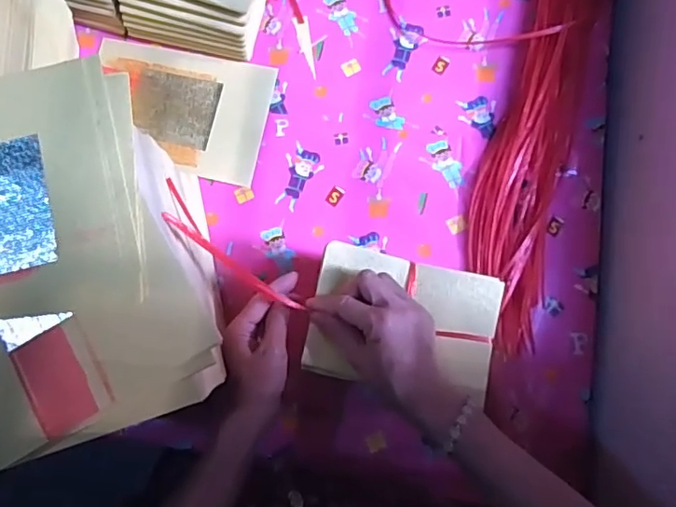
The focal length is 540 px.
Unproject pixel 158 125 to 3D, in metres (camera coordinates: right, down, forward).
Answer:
(-0.219, -0.157, 0.631)

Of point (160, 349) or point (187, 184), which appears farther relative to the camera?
point (187, 184)

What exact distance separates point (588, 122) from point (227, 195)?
1.406 ft

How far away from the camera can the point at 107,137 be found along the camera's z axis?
1.152ft

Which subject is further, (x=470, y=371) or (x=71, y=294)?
(x=470, y=371)

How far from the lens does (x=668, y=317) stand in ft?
1.808

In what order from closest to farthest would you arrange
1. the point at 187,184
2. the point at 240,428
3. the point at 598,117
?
the point at 240,428 < the point at 187,184 < the point at 598,117

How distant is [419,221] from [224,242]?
0.749 ft

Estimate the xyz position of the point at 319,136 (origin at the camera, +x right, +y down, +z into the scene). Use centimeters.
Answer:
(-2.4, -14.1, 64.4)

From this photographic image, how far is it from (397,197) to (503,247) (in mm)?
128

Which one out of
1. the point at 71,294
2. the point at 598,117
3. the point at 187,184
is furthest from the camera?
the point at 598,117

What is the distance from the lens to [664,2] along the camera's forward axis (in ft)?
2.010

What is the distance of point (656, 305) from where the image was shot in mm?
570

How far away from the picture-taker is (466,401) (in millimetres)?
461

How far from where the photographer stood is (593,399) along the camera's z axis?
0.641m

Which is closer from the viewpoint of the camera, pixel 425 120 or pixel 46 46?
pixel 46 46

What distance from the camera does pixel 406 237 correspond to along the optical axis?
0.645m

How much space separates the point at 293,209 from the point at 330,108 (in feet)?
0.431

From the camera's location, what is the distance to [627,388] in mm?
595

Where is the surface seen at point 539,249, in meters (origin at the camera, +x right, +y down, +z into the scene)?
(0.218, -0.007, 0.635)

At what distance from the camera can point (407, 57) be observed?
2.176 feet

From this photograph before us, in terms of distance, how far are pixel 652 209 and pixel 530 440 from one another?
27.0 centimetres

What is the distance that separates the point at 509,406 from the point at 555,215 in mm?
216
